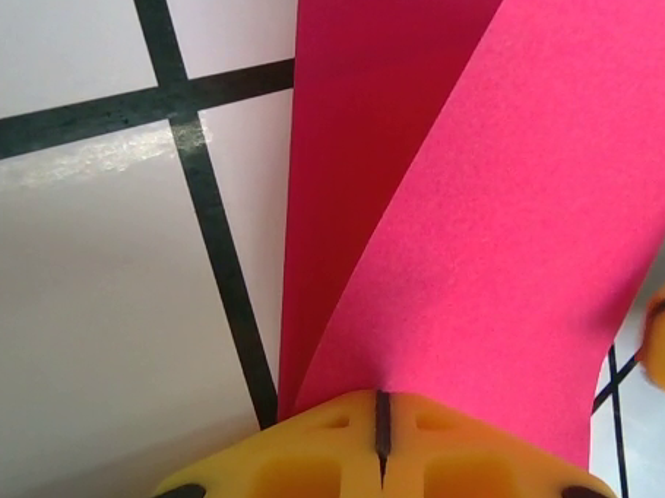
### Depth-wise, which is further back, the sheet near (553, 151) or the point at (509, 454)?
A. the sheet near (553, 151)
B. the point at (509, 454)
A.

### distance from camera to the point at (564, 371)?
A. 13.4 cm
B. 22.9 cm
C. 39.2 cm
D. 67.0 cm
A.

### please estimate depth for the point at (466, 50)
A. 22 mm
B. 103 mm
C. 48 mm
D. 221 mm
B.

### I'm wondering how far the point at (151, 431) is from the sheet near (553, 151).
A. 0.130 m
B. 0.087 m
B.

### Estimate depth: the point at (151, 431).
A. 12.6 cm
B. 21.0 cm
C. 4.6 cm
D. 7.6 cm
D.

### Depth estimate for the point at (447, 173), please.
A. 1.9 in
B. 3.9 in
B.

